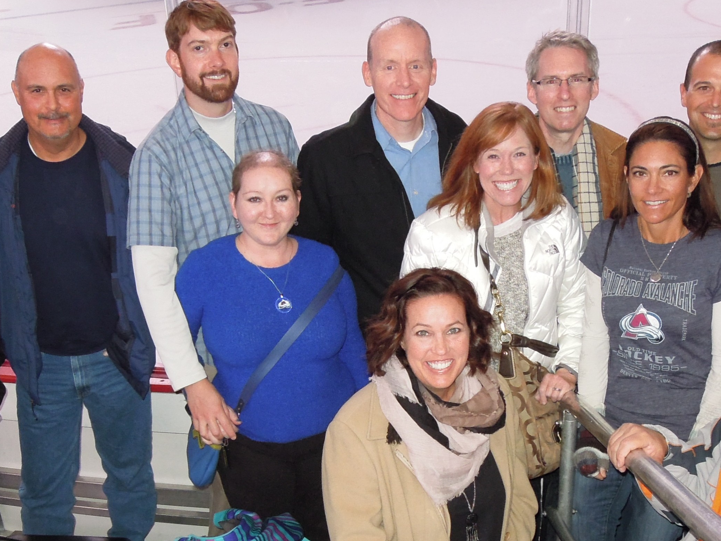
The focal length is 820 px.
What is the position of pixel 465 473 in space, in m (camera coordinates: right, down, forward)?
(0.23, 0.45, 1.80)

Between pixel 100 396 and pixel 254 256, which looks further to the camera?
pixel 100 396

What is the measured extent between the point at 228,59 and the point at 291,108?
5.02 metres

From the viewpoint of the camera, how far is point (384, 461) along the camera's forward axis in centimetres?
179

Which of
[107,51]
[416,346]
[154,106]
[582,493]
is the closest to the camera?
[416,346]

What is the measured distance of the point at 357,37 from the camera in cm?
927

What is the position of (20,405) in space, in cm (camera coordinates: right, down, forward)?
(-105, 42, 253)

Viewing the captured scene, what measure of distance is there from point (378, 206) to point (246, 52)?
7081mm

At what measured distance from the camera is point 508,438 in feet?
6.35

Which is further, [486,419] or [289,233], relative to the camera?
[289,233]

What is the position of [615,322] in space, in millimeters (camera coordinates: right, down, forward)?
(610, 126, 1968)

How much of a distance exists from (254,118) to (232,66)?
0.51 feet

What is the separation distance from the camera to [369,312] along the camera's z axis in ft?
7.68

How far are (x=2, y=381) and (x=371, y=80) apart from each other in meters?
1.84

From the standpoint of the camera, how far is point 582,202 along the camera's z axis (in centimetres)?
221

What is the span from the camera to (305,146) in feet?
7.77

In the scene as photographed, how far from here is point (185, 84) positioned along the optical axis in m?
2.34

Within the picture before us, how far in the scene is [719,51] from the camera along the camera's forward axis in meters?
2.30

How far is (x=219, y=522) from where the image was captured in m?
2.03

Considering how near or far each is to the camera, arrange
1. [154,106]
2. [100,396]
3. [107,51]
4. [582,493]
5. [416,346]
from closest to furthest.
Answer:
[416,346], [582,493], [100,396], [154,106], [107,51]

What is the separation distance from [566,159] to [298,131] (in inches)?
184

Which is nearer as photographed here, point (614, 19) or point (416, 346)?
point (416, 346)

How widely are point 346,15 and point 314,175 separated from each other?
27.1ft
